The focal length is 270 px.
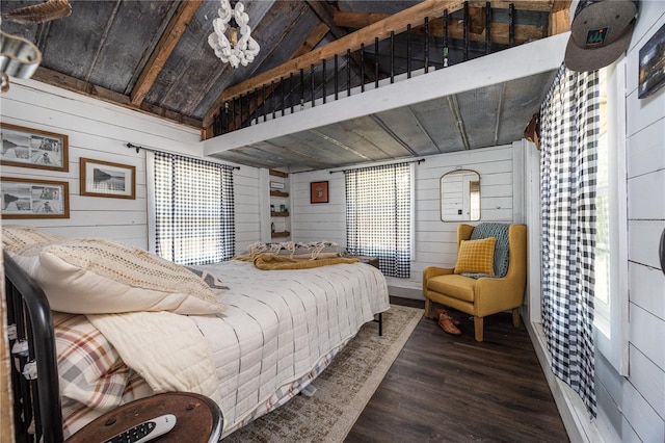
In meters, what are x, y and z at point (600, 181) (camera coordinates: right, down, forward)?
(1.41, -0.21, 1.40)

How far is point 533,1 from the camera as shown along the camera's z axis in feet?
5.97

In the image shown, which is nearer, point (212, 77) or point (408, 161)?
point (212, 77)

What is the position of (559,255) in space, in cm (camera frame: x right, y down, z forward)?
(142, 21, 166)

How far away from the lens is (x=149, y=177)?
9.98ft

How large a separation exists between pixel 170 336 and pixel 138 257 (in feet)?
1.21

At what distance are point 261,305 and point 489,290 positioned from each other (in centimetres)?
216

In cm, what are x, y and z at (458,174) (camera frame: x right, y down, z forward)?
(171, -64, 360)

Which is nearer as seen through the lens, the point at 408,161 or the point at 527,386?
the point at 527,386

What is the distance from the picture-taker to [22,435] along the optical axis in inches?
36.5

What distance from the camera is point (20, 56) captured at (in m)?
0.47

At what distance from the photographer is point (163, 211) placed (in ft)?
10.4

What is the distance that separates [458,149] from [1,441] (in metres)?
4.03

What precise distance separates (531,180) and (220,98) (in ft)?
12.3

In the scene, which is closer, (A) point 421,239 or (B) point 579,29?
(B) point 579,29

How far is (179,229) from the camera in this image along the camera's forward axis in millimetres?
3311

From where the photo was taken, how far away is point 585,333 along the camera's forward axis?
1315mm

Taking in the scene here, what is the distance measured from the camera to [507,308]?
2.64 m

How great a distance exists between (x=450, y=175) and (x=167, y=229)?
3712mm

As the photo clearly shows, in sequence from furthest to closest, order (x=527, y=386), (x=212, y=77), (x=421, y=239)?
(x=421, y=239), (x=212, y=77), (x=527, y=386)

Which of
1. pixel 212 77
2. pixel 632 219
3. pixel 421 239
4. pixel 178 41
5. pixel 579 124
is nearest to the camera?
pixel 632 219

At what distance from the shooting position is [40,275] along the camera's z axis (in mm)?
811

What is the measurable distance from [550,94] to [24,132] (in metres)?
4.21
